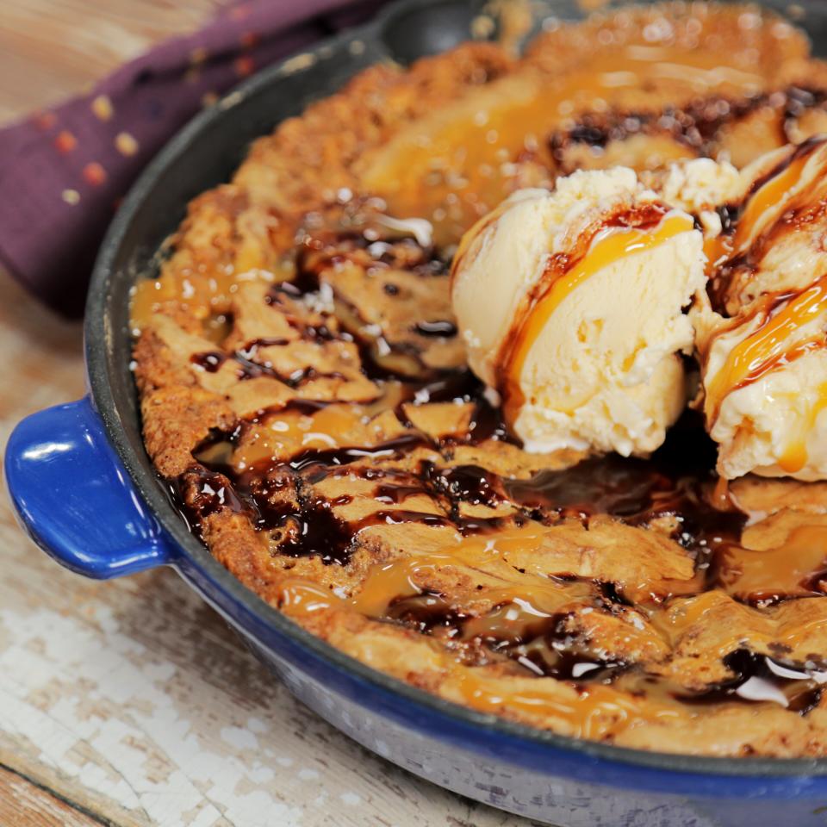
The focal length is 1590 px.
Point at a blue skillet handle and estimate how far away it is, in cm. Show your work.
Position in the image: (79, 494)
Opposite edges: (26, 419), (133, 572)
Size in pixels = √((133 - 26)² + (572 - 419)²) = 187 px
Real size ≈ 4.1 cm
Distance = focal length · real size / size in pixels = 1590 · 4.1 / 187 = 34.9 cm
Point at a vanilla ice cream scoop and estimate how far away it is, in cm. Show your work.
Position in the image: (581, 312)
Opposite edges: (575, 172), (591, 449)
Size in pixels = √((591 - 575)² + (449 - 172)²) = 277 px
Real size ≈ 6.6 cm
Distance = focal length · real size / size in pixels = 1590 · 6.6 / 277 = 37.9 cm
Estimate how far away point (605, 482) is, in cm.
38.3
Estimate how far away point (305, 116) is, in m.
0.475
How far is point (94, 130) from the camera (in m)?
0.469
